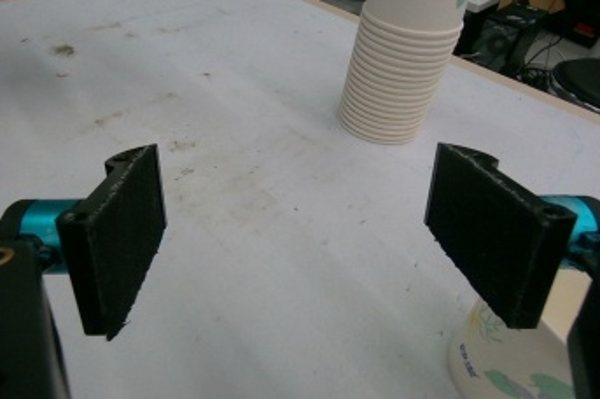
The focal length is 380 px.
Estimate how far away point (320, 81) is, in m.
0.384
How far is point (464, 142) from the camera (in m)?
0.324
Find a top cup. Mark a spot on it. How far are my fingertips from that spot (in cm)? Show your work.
Where the fingertips would meet: pixel (295, 210), depth ≈ 11.2 cm
Top cup: pixel (417, 4), depth ≈ 24.0 cm
Forward = object depth - fingertip depth = 24.0 - 11.2 = 12.8 cm
Right of the fingertips ≈ 8.7 cm
Down from the fingertips ≈ -12.3 cm
Distance = √(forward² + right² + down²) = √(12.8² + 8.7² + (-12.3)²) = 19.8 cm
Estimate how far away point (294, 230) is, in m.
0.242
